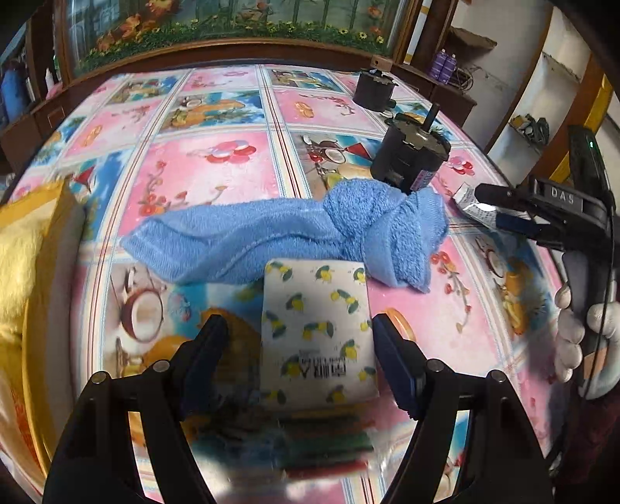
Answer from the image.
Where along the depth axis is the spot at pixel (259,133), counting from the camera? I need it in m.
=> The depth is 0.228 m.
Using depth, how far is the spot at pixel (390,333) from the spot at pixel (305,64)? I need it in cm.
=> About 58.4 cm apart.
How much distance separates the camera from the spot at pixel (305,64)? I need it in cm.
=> It's 43.1 cm away.
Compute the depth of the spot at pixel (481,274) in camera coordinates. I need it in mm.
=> Depth: 173 mm.
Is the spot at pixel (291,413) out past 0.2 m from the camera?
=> Nope.
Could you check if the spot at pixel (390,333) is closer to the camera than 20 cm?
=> Yep.
